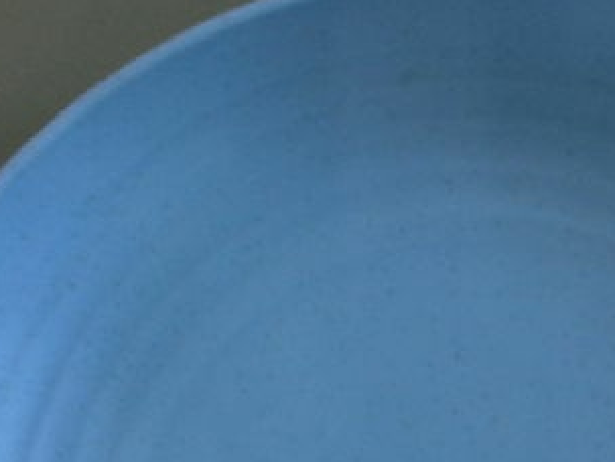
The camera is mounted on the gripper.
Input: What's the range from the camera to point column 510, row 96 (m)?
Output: 0.165 m.
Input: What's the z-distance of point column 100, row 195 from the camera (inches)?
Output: Roughly 7.0 in from the viewpoint.
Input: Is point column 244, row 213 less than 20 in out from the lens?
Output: yes
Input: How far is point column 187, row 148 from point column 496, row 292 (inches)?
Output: 2.5 in or so.
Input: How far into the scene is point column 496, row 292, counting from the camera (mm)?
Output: That's 172 mm.
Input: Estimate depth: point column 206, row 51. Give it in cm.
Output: 16.5 cm, roughly.
